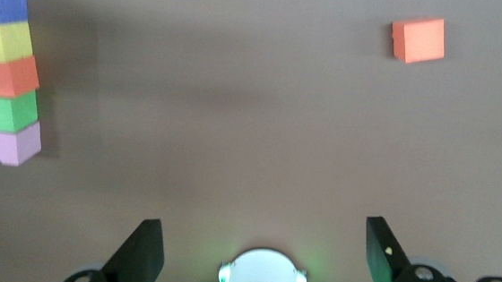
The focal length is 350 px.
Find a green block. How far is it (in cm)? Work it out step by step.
Position in the image: (18, 112)
Endpoints: (18, 97), (18, 131)
Apparent span = 131 - 97 = 34 px
Actual span ≈ 5.9 cm
Depth = focal length · actual span / apparent span = 350 · 5.9 / 34 = 60.7 cm
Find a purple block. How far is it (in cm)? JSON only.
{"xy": [20, 146], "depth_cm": 59.4}
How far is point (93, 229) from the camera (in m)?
0.710
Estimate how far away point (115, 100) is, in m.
0.627
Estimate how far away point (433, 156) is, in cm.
66.5
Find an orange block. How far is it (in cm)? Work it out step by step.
Position in the image: (418, 38)
Endpoints: (418, 20), (418, 61)
Apparent span = 61 - 20 = 41 px
Actual span ≈ 6.4 cm
Depth = focal length · actual span / apparent span = 350 · 6.4 / 41 = 54.6 cm
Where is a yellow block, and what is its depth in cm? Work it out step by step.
Position in the image: (15, 47)
Endpoints: (11, 23), (16, 59)
Apparent span = √((16 - 11)² + (59 - 23)²) = 36 px
Actual span ≈ 5.7 cm
Depth = focal length · actual span / apparent span = 350 · 5.7 / 36 = 55.4 cm
